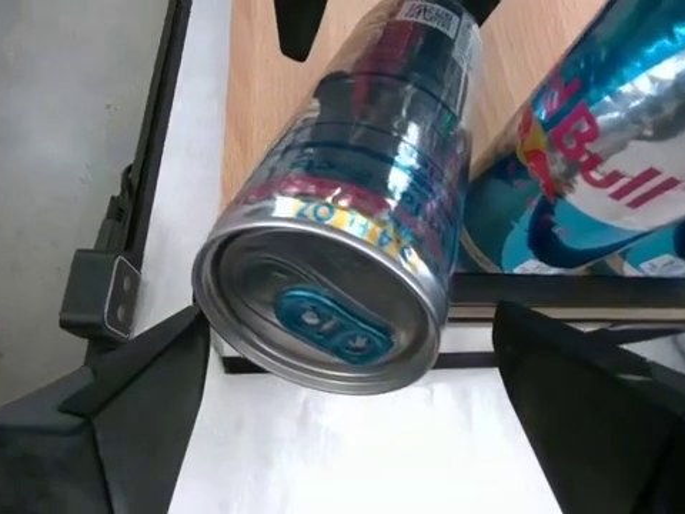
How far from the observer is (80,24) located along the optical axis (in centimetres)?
128.9

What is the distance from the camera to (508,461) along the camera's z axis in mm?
309

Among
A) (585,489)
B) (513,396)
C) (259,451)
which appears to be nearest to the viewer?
(585,489)

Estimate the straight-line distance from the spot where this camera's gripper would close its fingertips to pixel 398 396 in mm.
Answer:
217

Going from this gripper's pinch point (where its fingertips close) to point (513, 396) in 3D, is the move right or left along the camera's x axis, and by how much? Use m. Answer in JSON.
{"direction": "right", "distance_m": 0.035}

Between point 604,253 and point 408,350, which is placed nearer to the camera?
point 408,350

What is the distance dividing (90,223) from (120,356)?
46.99 inches

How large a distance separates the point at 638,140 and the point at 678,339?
331 millimetres

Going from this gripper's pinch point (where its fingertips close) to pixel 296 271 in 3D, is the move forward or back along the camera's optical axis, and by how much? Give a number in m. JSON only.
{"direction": "back", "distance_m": 0.023}

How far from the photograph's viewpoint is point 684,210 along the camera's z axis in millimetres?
112

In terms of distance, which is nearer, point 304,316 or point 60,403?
point 60,403

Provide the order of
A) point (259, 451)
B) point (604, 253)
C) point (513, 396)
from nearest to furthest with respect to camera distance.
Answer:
point (513, 396)
point (604, 253)
point (259, 451)

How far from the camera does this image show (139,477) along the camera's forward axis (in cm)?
6.8

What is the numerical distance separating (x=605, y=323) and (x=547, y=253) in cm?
6.7

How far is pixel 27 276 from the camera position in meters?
1.043

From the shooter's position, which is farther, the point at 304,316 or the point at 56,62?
the point at 56,62

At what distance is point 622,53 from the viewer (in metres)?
0.093

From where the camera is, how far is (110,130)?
1193 millimetres

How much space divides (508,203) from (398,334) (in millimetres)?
68

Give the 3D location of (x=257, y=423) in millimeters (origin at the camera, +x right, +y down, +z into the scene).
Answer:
(-54, 105, 287)

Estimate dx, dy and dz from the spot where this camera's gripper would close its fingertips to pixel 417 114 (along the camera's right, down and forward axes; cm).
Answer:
(1.5, -5.2, 0.2)

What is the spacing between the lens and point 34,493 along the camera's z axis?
0.044m

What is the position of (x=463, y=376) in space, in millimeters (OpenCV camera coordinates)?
(82, 82, 323)

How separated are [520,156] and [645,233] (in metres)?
0.037

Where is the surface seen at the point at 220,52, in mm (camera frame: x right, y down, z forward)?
(-102, -171, 375)

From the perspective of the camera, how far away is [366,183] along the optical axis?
8.9 cm

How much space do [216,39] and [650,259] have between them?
35.3cm
